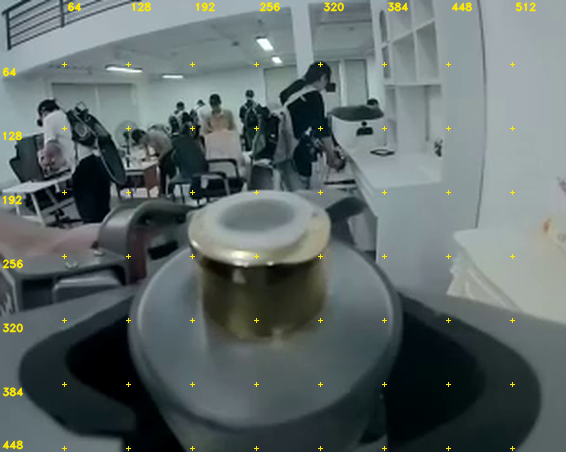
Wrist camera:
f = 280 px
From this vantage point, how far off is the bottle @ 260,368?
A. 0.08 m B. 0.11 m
A
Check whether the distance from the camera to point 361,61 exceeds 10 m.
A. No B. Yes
A
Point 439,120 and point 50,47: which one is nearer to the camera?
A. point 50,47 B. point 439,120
B
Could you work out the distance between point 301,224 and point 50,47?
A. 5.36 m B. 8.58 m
A
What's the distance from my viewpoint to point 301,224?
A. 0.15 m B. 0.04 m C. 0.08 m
C
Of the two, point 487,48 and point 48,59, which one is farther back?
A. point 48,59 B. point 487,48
A
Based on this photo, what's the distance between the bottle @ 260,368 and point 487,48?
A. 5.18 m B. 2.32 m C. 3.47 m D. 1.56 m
D
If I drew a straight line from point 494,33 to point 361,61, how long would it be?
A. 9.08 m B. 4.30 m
B
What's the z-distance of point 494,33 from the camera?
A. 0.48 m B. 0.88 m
B
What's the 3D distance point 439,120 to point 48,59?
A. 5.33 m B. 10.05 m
A
